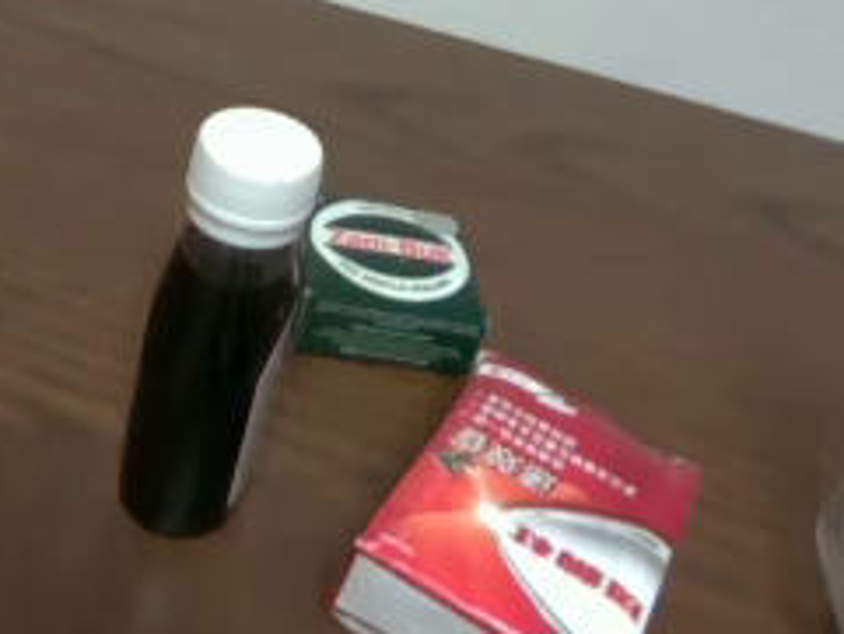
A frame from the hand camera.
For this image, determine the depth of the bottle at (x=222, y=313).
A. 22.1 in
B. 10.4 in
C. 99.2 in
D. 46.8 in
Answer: B
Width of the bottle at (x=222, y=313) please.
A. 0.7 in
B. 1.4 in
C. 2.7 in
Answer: B
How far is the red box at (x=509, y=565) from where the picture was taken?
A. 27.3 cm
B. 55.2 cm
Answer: A
